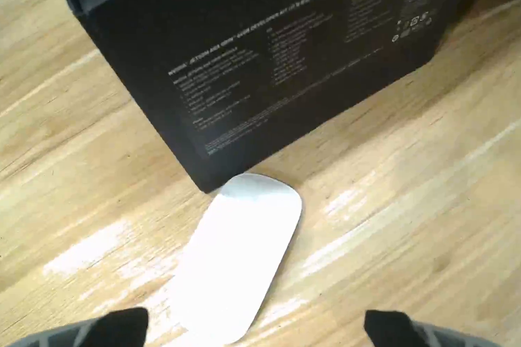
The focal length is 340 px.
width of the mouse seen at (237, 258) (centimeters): 5.9
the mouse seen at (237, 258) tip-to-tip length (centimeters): 11.1
